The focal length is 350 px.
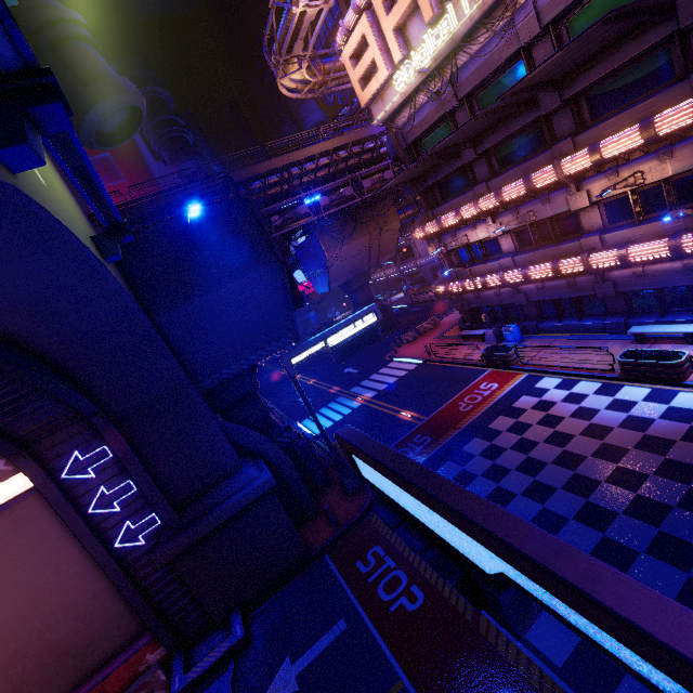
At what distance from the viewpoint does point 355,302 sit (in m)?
42.2

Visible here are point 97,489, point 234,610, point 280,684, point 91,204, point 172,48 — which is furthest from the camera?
point 172,48

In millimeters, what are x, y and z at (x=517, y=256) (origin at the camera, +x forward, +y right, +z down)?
(21172, 10421, -5525)

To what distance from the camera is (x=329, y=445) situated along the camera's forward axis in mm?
15891

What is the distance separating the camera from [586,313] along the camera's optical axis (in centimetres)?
2011

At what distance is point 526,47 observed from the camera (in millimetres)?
15891

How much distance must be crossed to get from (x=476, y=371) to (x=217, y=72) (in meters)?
87.4

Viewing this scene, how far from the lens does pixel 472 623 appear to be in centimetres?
920

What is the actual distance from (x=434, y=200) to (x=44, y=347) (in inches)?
926

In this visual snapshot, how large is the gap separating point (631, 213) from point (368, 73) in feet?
56.6

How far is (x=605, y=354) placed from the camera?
51.4 feet

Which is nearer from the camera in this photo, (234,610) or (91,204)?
(91,204)

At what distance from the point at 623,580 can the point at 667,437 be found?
43.5 ft

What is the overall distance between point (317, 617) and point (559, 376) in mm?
15261

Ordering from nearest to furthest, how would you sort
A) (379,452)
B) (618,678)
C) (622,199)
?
1. (379,452)
2. (618,678)
3. (622,199)

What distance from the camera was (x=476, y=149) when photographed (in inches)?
782

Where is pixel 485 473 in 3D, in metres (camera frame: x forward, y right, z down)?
(13.84, 5.56, 5.08)

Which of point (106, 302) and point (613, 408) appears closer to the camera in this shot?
point (106, 302)

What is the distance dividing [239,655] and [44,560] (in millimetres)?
6956

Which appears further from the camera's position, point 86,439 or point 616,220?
point 616,220

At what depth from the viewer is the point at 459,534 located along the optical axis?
11.4ft

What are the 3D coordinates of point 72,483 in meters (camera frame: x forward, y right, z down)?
(10.86, -8.60, 4.29)

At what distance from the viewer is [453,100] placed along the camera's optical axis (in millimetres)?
19422
